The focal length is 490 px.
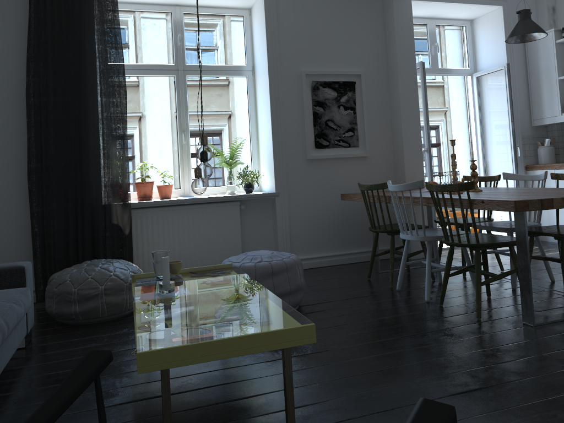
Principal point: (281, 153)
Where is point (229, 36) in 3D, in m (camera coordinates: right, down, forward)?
(-0.56, -1.25, 5.18)

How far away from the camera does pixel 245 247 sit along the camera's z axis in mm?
4710

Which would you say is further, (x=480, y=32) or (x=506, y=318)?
(x=480, y=32)

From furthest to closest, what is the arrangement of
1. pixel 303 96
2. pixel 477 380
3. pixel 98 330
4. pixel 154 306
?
pixel 154 306, pixel 303 96, pixel 98 330, pixel 477 380

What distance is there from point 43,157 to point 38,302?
117cm

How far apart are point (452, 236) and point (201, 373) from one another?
1.73 metres

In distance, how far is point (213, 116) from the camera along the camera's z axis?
5073 mm

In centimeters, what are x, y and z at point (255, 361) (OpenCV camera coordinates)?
(-14, 105, 245)

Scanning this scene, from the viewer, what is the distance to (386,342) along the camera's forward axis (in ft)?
8.54

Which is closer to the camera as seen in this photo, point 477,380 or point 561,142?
point 477,380

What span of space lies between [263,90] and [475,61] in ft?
9.63

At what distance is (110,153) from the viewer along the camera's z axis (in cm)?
416

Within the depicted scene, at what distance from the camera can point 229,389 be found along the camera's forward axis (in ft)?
7.02

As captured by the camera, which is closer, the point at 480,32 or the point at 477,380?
the point at 477,380

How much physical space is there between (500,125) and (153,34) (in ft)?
44.0

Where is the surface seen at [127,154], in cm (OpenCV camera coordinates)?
(-134, 1, 422)

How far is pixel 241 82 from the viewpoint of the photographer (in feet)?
17.0

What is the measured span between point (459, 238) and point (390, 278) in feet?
3.12

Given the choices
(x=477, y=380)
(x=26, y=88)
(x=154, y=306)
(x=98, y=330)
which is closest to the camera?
(x=477, y=380)

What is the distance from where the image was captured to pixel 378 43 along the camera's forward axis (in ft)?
17.0

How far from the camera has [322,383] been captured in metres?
2.14

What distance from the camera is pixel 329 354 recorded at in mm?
2475

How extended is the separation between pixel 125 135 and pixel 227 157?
1053 mm
